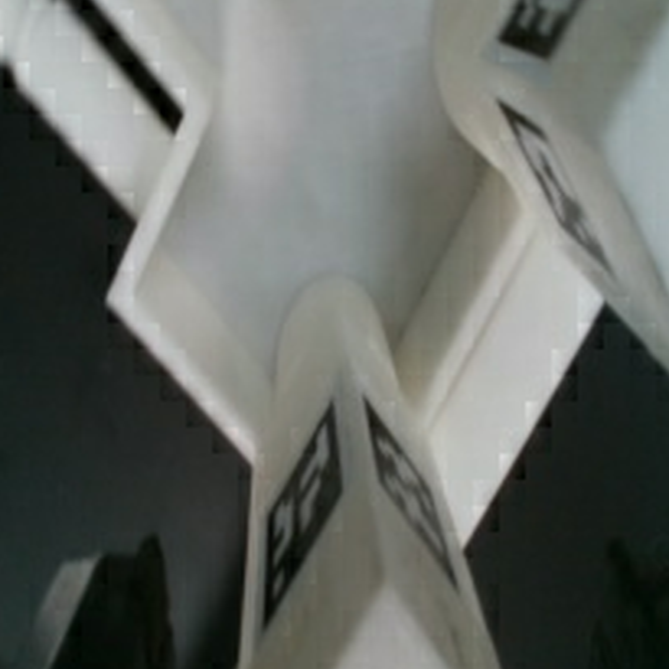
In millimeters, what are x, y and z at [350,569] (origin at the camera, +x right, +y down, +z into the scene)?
(2, 19, 75)

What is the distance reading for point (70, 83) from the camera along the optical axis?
11.9 centimetres

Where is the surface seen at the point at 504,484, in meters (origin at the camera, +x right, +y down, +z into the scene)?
(0.056, 0.028, 0.169)

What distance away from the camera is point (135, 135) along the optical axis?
12.4 centimetres

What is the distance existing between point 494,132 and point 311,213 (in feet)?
0.18

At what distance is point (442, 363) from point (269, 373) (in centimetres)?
5.2

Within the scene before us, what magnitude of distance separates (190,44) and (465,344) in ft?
0.27

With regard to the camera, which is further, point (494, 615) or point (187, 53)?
point (494, 615)

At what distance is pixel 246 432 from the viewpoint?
129 mm

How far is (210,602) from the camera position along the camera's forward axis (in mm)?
169

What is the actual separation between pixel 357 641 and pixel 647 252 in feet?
0.15

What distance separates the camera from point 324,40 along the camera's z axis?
0.14 metres

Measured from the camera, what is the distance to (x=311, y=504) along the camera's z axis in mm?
94

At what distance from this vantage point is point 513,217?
0.12 meters

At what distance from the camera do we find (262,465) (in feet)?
0.40

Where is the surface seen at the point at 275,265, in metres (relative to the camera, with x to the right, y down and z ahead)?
(-0.017, -0.011, 0.147)

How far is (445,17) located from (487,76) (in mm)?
36

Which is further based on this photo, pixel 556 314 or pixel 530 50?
pixel 556 314

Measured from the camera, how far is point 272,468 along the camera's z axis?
0.12 m

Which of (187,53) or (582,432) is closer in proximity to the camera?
(187,53)

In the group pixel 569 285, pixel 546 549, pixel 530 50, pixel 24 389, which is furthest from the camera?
pixel 546 549

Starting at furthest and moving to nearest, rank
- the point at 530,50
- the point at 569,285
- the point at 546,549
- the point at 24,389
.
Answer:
the point at 546,549 > the point at 24,389 > the point at 569,285 > the point at 530,50

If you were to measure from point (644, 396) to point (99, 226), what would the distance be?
169mm
